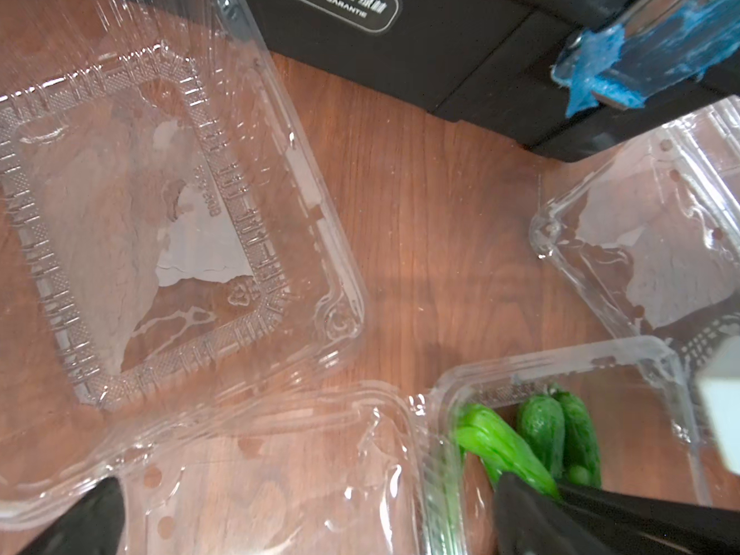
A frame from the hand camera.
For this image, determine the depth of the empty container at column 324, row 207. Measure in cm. 19.4 centimetres.
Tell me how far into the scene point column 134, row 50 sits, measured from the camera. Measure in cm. 16.6 centimetres.
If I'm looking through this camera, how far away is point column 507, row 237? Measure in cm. 23.7 centimetres.
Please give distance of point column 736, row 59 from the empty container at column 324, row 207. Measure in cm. 16.7 centimetres.
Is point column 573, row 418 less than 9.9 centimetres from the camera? No.
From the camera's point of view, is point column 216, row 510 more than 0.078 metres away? Yes.
